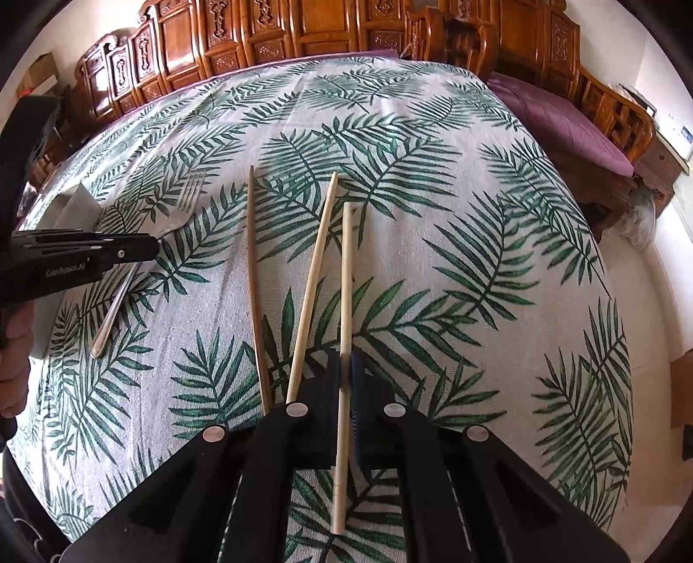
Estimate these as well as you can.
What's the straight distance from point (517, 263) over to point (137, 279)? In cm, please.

27.7

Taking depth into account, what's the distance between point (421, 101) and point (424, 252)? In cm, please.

23.9

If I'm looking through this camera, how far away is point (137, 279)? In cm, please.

16.3

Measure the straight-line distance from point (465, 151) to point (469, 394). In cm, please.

20.9

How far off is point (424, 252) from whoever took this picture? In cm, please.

15.6

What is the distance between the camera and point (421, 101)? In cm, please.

25.8

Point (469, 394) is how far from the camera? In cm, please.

11.7

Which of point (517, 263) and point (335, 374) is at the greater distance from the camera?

point (517, 263)

